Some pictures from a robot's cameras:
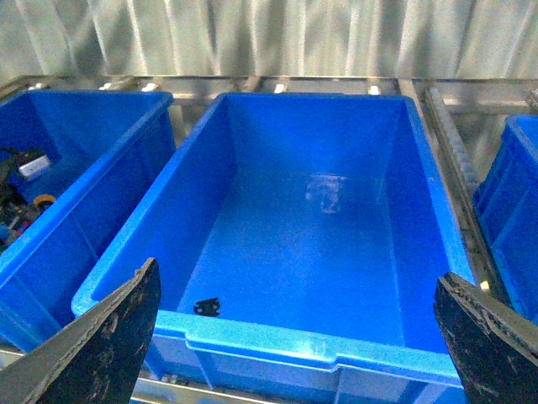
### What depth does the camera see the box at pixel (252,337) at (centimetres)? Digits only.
26.3

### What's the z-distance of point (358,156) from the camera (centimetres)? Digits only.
69.1

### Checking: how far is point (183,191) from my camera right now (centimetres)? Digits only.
48.8

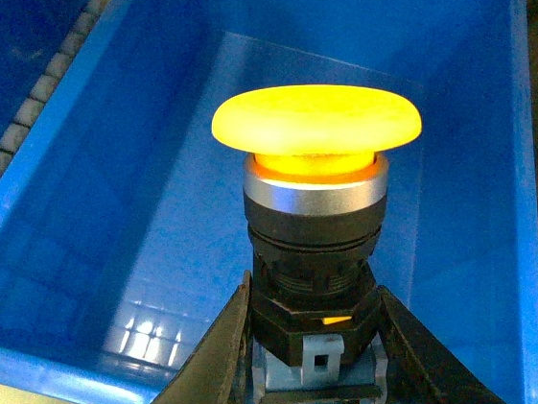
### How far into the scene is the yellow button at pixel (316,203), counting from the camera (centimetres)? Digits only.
6.9

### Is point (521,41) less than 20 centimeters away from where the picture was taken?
No

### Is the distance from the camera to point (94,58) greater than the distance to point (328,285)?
Yes

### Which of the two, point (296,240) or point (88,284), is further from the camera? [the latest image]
point (88,284)

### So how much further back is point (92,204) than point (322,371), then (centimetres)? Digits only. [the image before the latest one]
18.4

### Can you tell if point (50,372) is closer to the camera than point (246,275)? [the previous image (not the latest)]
Yes

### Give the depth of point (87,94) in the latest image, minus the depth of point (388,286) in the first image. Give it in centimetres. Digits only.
-22.2

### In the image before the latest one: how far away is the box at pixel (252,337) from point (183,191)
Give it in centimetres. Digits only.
28.1

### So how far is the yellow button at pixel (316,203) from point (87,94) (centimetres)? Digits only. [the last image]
25.5

